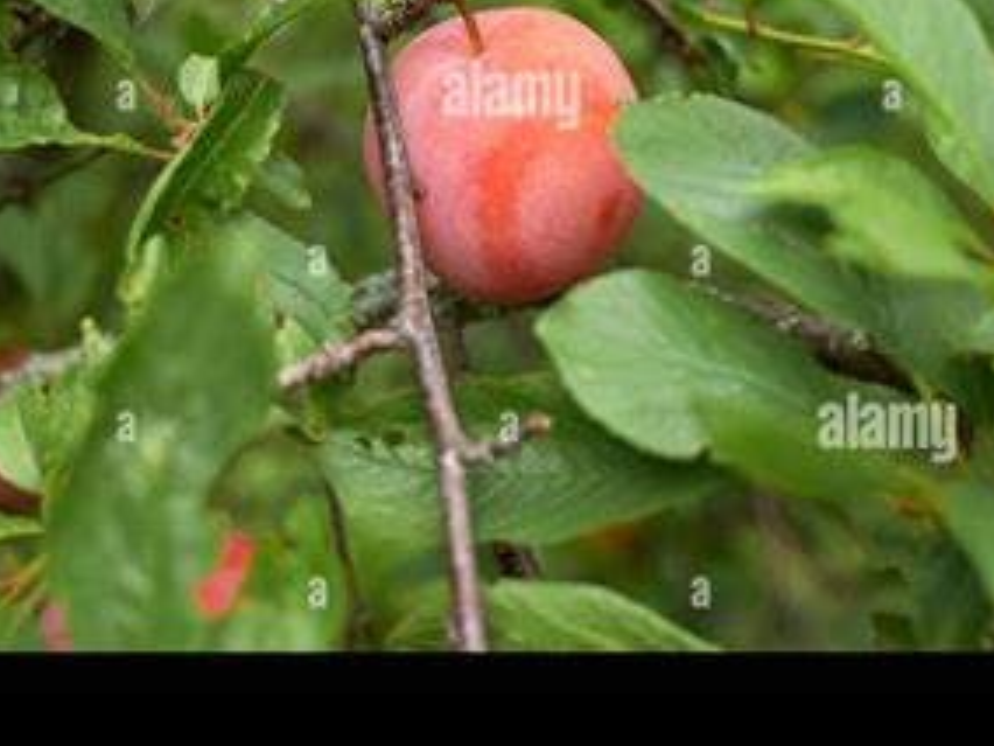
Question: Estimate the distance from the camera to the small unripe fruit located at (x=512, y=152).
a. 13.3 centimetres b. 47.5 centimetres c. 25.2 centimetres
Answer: b

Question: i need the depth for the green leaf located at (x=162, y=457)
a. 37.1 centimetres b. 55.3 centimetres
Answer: a

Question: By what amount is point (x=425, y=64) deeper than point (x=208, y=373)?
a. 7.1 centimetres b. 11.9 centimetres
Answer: b

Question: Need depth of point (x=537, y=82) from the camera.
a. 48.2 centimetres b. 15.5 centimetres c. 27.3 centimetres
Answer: a

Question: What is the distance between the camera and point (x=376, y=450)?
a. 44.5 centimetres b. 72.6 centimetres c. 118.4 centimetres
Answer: a

